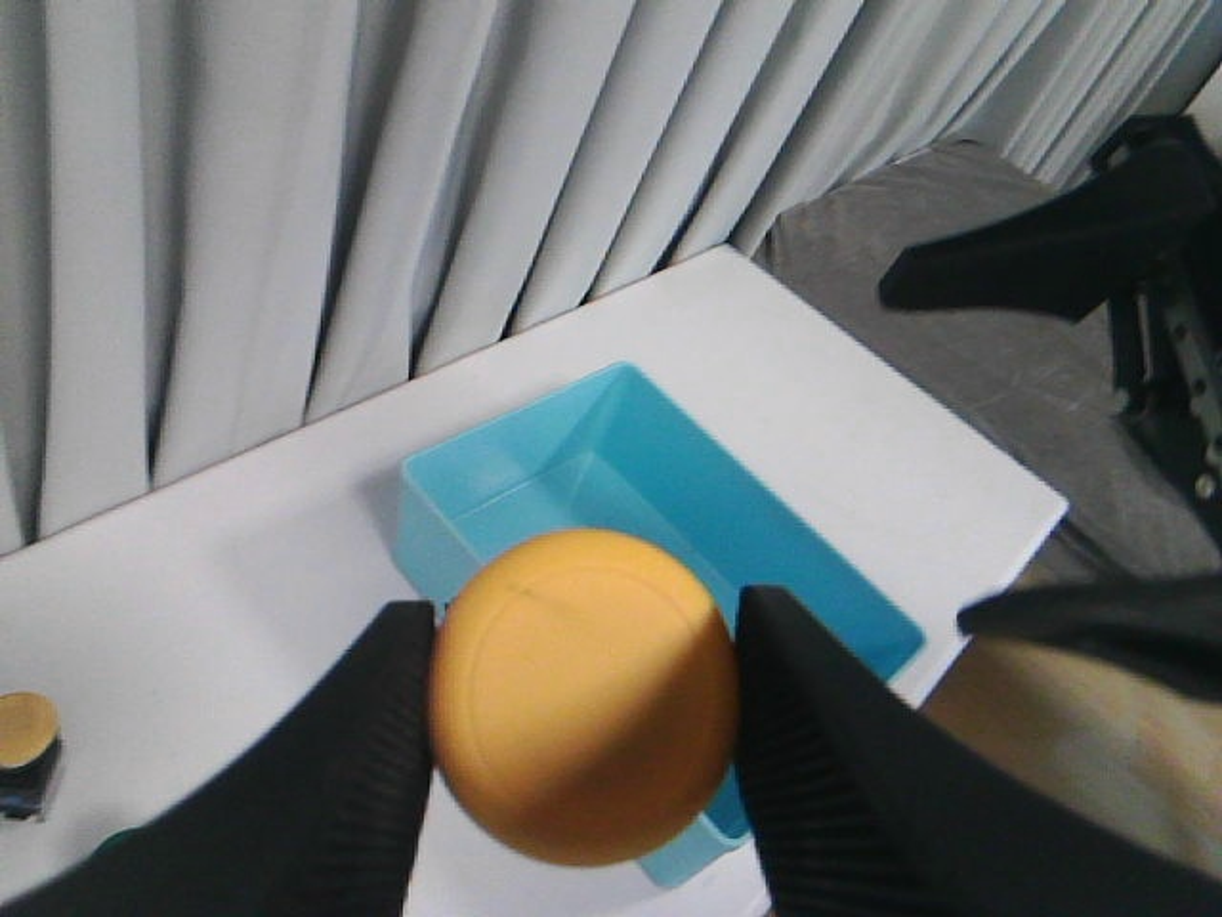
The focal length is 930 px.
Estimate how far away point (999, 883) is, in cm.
6.4
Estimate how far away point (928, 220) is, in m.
1.38
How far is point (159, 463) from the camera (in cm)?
66.4
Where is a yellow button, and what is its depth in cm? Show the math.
Location: (583, 698)
Edge pixels: (583, 530), (583, 864)
Size in the image = 864 - 530 = 334 px
Actual size ≈ 3.7 cm
Distance from the camera = focal length × actual size / size in the image = 930 × 3.7 / 334 = 10.3 cm
